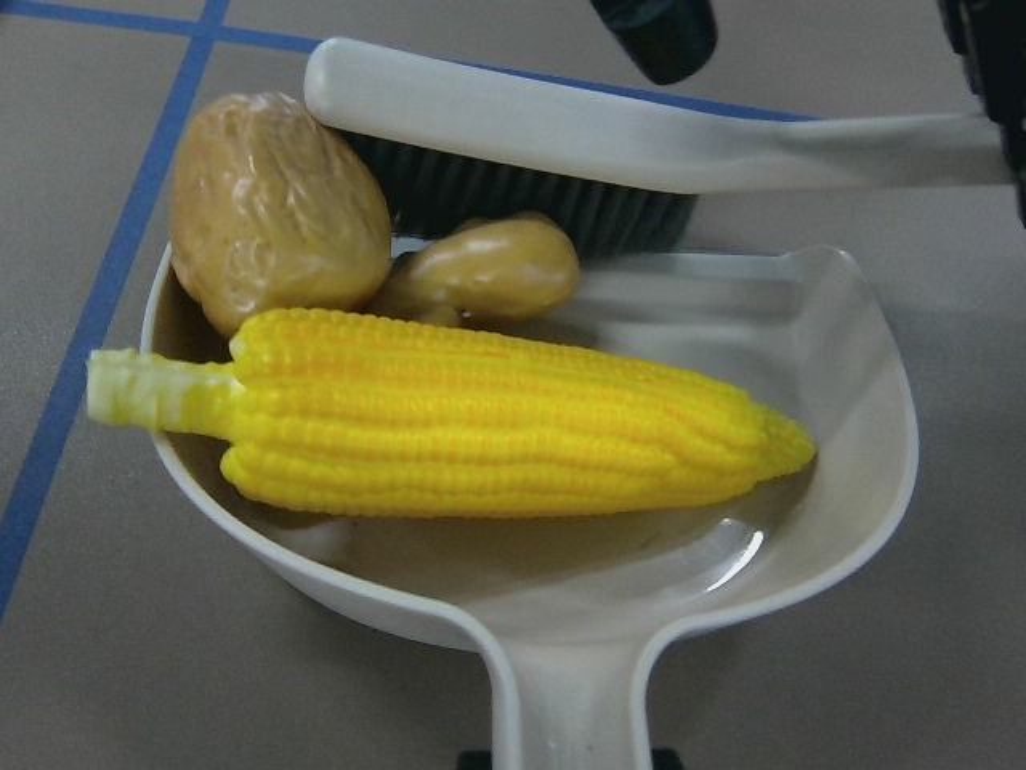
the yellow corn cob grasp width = 4.9 cm.
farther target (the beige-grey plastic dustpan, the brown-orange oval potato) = The beige-grey plastic dustpan.
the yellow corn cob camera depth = 18.9 cm.
